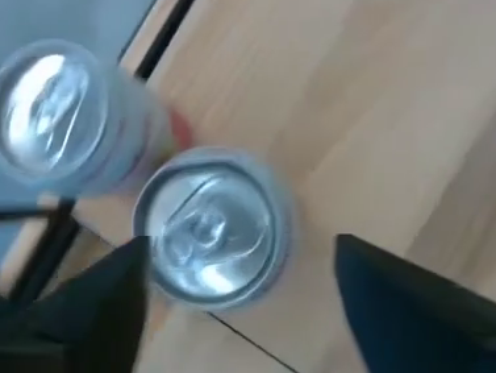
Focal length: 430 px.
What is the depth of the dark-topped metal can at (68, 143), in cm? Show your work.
True size ≈ 5.5 cm
Edges: (39, 185), (120, 69)
Apparent size = sqrt((120 - 39)^2 + (185 - 69)^2) = 141 px
Depth = focal length * true size / apparent size = 430 * 5.5 / 141 = 16.8 cm
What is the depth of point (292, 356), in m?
0.256
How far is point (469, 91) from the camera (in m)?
0.246
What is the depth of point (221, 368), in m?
0.309
